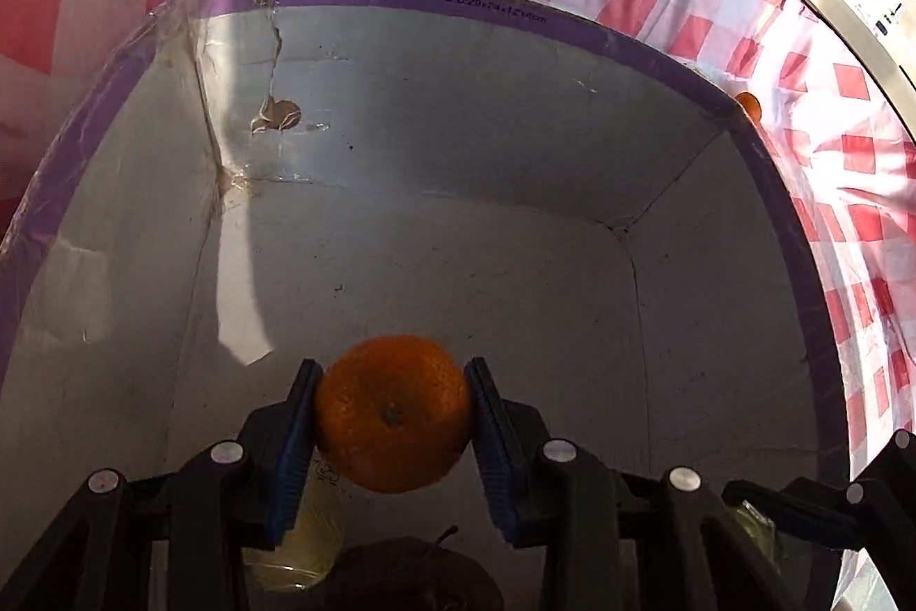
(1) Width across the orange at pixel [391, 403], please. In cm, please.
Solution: approx. 3.8 cm
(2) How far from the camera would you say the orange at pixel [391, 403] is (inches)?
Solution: approx. 3.7 in
